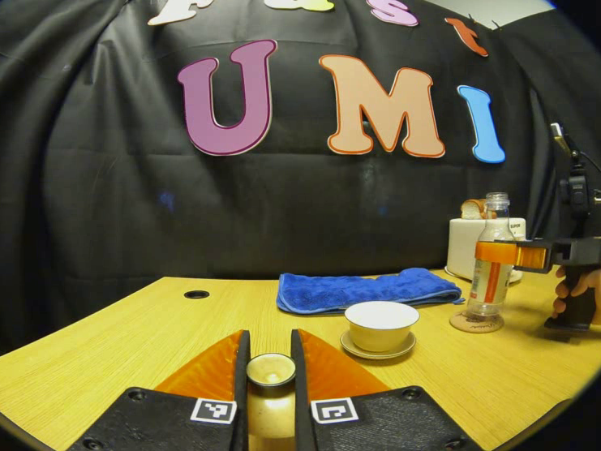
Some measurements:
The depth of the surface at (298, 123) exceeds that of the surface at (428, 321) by 22 cm.
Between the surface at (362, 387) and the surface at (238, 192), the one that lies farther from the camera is the surface at (238, 192).
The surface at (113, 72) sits 46 cm from the camera.
